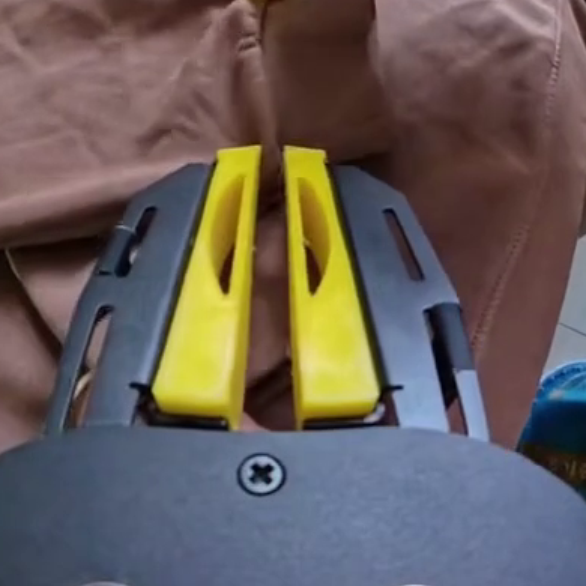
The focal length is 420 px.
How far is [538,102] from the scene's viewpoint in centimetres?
21.2

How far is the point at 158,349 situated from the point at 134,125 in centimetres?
15.7

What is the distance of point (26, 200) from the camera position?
17.1cm

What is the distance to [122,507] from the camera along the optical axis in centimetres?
5.3

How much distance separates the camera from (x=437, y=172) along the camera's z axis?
0.20 m

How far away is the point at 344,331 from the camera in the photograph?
80mm

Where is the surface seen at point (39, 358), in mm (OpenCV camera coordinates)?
(-112, 37, 175)

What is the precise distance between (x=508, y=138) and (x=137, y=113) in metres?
0.20

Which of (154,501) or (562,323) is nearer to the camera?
(154,501)

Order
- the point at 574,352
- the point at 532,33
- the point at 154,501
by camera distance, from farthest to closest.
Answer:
the point at 574,352 → the point at 532,33 → the point at 154,501

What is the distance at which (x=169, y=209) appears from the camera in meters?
0.09

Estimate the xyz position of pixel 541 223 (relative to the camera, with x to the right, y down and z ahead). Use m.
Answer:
(0.137, -0.029, 0.209)

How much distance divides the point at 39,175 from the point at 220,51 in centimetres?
11.4

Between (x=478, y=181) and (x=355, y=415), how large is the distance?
170 mm

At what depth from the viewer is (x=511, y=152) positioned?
205 mm

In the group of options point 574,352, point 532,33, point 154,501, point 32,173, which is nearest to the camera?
point 154,501

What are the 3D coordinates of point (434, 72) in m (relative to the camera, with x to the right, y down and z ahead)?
(0.085, -0.121, 0.211)

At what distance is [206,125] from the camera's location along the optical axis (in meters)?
0.19

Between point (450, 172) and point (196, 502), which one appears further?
point (450, 172)

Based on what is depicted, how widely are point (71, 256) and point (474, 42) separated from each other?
25.9 cm

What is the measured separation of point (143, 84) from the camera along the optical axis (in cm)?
19.4

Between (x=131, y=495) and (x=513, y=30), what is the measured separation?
0.999 ft
